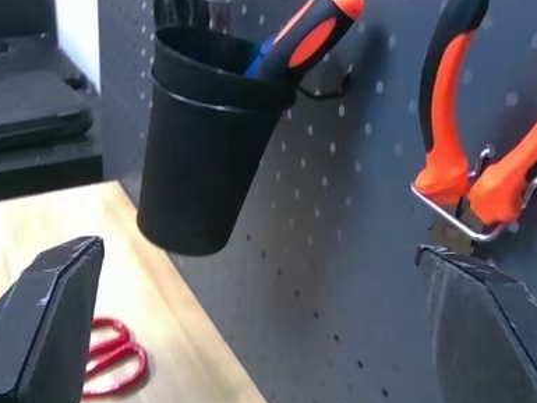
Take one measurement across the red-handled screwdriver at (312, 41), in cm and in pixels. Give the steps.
Physical span ≈ 2.4 cm
Endpoints: (291, 20), (324, 53)
Apparent span = sqrt((324 - 291)^2 + (53 - 20)^2) = 47 px
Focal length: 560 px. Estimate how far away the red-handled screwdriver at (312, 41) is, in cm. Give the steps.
Depth = focal length * physical span / apparent span = 560 * 2.4 / 47 = 28.6 cm
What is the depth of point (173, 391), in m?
0.498
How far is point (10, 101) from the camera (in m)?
1.031
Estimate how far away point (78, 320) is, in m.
0.112
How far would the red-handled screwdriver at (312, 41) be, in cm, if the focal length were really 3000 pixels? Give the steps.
Depth = focal length * physical span / apparent span = 3000 * 2.4 / 47 = 153.2 cm
